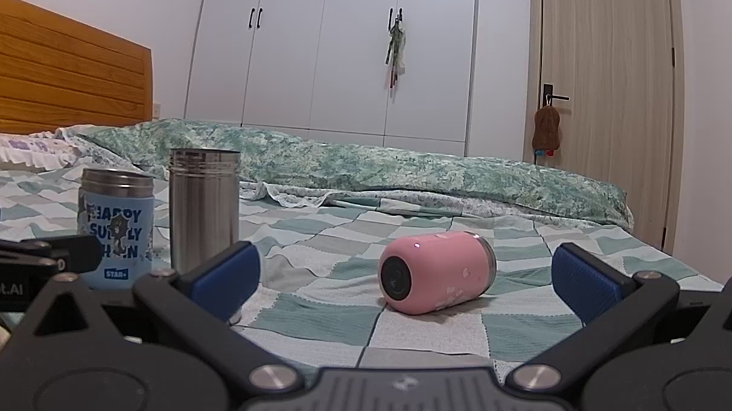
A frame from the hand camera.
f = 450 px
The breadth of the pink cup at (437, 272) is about 7.9 cm.
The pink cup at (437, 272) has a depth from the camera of 42.6 cm.
